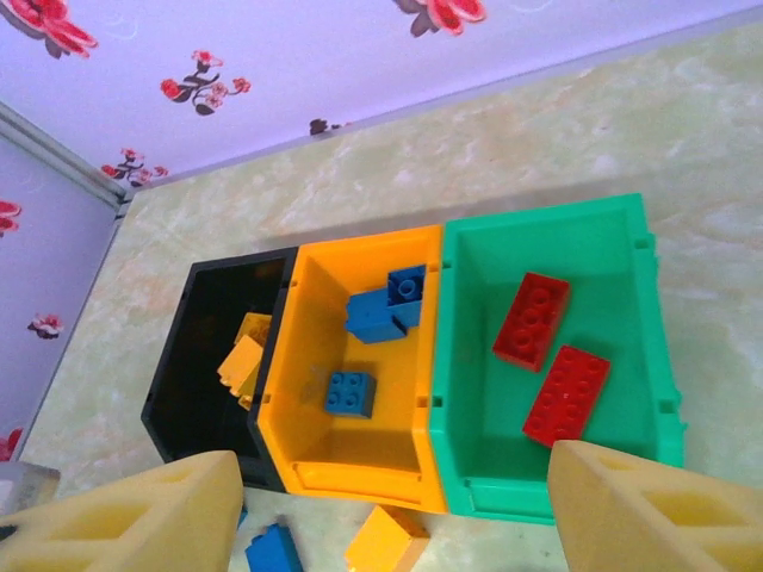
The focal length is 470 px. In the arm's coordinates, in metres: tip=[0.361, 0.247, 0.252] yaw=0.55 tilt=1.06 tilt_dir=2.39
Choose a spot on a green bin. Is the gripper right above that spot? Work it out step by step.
Green bin: pixel (537, 495)
Spot straight below the gripper: (568, 536)
Gap right in the image ≈ -0.007 m
Gap up in the image ≈ 0.018 m
Image right, in the arm's axes = (cos(yaw), sin(yaw)) = (cos(0.55), sin(0.55)) = (0.853, 0.523)
Image up, in the arm's axes = (-sin(yaw), cos(yaw)) = (-0.523, 0.853)
Move = gap right * image right + gap up * image up = -0.007 * (0.853, 0.523) + 0.018 * (-0.523, 0.853) = (-0.015, 0.012) m
Goal = tip + move = (0.361, 0.247) + (-0.015, 0.012) = (0.346, 0.259) m
Distance to move = sqrt((-0.015)^2 + 0.012^2) = 0.019 m
Lined up (within 0.02 m)? 0.019 < 0.02, so yes
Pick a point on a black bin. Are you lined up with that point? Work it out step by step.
Black bin: pixel (167, 399)
Spot straight below the gripper: (568, 536)
Gap right in the image ≈ -0.281 m
Gap up in the image ≈ 0.108 m
Image right, in the arm's axes = (cos(yaw), sin(yaw)) = (cos(0.55), sin(0.55)) = (0.853, 0.523)
Image up, in the arm's axes = (-sin(yaw), cos(yaw)) = (-0.523, 0.853)
Move = gap right * image right + gap up * image up = -0.281 * (0.853, 0.523) + 0.108 * (-0.523, 0.853) = (-0.296, -0.055) m
Goal = tip + move = (0.361, 0.247) + (-0.296, -0.055) = (0.065, 0.192) m
Distance to move = sqrt((-0.296)^2 + (-0.055)^2) = 0.301 m
Lined up (within 0.02 m)? 0.301 >= 0.02, so no
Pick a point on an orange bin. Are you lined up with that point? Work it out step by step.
Orange bin: pixel (358, 483)
Spot straight below the gripper: (568, 536)
Gap right in the image ≈ -0.120 m
Gap up in the image ≈ 0.035 m
Image right, in the arm's axes = (cos(yaw), sin(yaw)) = (cos(0.55), sin(0.55)) = (0.853, 0.523)
Image up, in the arm's axes = (-sin(yaw), cos(yaw)) = (-0.523, 0.853)
Move = gap right * image right + gap up * image up = -0.120 * (0.853, 0.523) + 0.035 * (-0.523, 0.853) = (-0.121, -0.033) m
Goal = tip + move = (0.361, 0.247) + (-0.121, -0.033) = (0.240, 0.214) m
Distance to move = sqrt((-0.121)^2 + (-0.033)^2) = 0.125 m
Lined up (within 0.02 m)? 0.125 >= 0.02, so no
